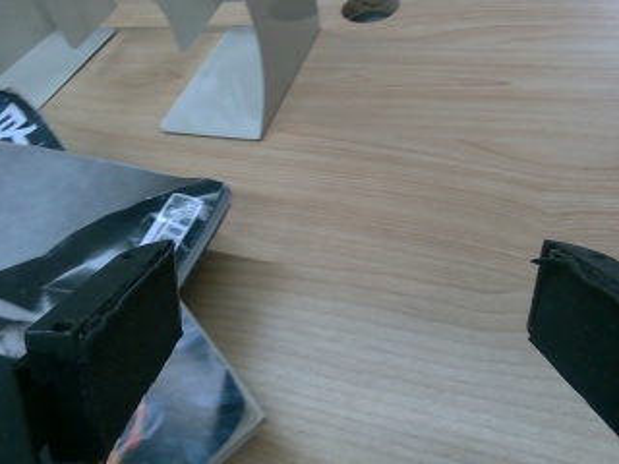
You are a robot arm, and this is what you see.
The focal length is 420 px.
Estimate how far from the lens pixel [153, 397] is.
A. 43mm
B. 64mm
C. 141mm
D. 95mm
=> C. 141mm
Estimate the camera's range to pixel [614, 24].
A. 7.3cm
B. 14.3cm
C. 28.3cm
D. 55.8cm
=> C. 28.3cm
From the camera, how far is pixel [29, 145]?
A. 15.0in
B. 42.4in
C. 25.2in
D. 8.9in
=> D. 8.9in
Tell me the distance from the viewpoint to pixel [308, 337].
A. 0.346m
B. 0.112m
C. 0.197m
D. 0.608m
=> C. 0.197m
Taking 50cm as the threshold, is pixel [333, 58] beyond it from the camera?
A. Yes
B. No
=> B. No
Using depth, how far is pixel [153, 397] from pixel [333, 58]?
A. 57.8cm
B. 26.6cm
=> B. 26.6cm
